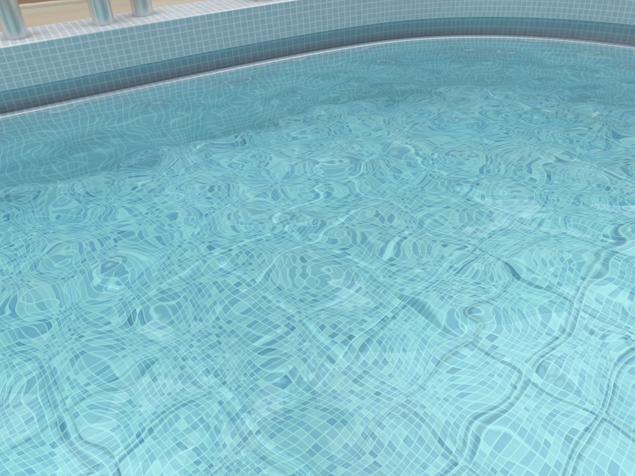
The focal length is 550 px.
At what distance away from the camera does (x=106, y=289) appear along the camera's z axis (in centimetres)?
159

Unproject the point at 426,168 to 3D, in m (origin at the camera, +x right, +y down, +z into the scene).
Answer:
(0.42, -0.27, 2.11)

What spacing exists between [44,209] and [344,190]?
1.09 meters

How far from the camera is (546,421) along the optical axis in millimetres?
1151

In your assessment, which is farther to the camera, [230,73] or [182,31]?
[230,73]

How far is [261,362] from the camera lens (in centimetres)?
133

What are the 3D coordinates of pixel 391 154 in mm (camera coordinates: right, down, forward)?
(301, -341, 2233)

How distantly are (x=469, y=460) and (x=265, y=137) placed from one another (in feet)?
5.56

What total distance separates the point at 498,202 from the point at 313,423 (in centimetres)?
107

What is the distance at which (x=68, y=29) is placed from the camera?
2.87m

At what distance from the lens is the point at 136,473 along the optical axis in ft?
3.60

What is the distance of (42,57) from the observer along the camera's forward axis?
108 inches

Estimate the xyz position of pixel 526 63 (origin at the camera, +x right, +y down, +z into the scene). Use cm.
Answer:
(118, -98, 310)

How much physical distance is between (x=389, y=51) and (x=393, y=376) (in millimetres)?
2627

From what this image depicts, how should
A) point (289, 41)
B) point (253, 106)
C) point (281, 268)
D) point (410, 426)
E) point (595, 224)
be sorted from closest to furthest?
point (410, 426) → point (281, 268) → point (595, 224) → point (253, 106) → point (289, 41)

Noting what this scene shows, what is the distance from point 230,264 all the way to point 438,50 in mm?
2355

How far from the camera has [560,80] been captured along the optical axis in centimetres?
285

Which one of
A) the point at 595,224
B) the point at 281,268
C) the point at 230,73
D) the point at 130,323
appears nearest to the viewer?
the point at 130,323

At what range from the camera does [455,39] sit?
3.57 metres

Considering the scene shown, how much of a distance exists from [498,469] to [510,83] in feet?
7.42

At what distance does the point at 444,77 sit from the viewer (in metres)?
2.98

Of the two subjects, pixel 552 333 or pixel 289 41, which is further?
pixel 289 41

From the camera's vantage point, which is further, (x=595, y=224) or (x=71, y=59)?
(x=71, y=59)
